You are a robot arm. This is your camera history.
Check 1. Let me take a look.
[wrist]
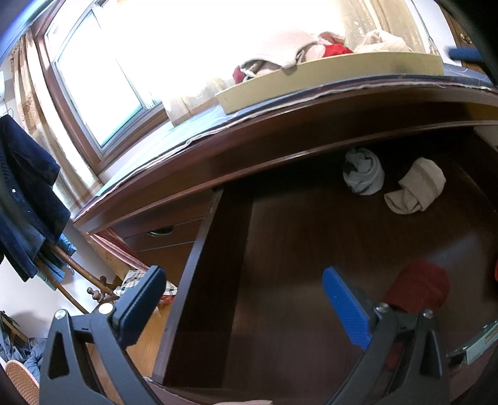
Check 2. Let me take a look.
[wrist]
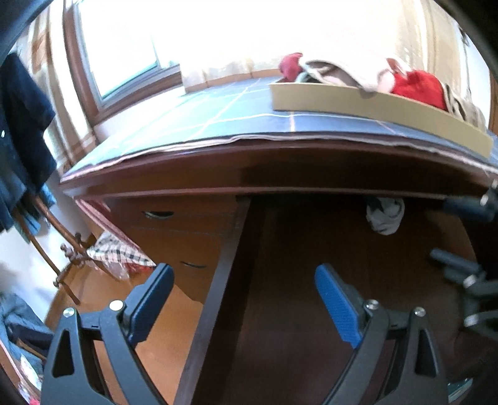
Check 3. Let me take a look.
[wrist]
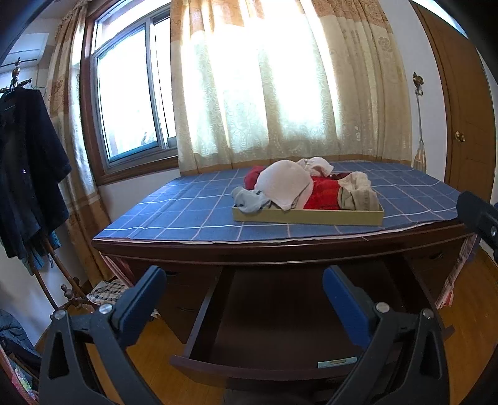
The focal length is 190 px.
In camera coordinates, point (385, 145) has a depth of sixty-six centimetres.
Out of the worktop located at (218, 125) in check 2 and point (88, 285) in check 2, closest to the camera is the worktop located at (218, 125) in check 2.
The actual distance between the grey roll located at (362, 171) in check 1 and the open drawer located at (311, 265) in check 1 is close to fifteen centimetres.
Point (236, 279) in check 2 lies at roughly seventeen centimetres from the camera.
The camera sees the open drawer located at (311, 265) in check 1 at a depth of twenty centimetres.
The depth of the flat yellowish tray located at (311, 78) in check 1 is seventeen centimetres.
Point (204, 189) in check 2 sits twenty-one centimetres from the camera.
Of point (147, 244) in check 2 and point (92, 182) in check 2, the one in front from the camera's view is point (92, 182) in check 2.
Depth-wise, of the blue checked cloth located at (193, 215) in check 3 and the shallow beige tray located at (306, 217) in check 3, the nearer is the shallow beige tray.
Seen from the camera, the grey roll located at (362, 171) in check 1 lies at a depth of twenty-three centimetres.
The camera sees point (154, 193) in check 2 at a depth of twenty-three centimetres.
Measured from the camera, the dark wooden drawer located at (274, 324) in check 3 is thirty-three centimetres away.
